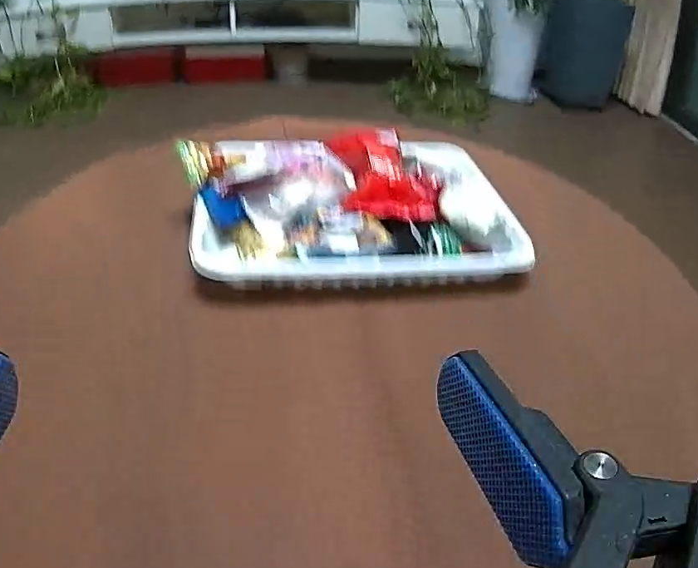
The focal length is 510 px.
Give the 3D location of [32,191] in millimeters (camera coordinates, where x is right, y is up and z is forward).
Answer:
(-909, 253, 1272)

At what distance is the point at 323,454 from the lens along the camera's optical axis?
28.3cm

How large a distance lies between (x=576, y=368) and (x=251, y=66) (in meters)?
1.937

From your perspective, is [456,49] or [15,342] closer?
[15,342]

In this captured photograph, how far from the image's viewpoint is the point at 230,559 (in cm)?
22.8

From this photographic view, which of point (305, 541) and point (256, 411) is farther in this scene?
point (256, 411)

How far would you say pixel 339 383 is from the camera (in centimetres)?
32.3

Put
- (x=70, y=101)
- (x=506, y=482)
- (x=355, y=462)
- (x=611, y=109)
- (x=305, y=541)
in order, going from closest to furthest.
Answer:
(x=506, y=482)
(x=305, y=541)
(x=355, y=462)
(x=70, y=101)
(x=611, y=109)

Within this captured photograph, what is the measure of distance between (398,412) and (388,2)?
1.829m

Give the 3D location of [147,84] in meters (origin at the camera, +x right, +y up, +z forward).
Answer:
(-0.819, 0.827, 1.900)

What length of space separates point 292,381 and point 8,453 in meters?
0.181

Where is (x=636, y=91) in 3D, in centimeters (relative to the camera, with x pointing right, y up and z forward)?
(151.4, 86.4, 218.4)

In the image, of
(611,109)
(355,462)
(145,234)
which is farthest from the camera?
(611,109)

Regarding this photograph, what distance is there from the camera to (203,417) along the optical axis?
0.290 m

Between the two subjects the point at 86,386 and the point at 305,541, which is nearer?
the point at 305,541

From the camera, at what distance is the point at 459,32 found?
1.862 metres

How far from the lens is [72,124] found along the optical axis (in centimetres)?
159.2

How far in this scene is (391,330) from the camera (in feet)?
1.189

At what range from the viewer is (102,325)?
1.088 ft

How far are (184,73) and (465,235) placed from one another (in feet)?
6.114

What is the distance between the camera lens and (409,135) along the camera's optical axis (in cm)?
60.6

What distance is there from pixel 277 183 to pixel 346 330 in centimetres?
14.3
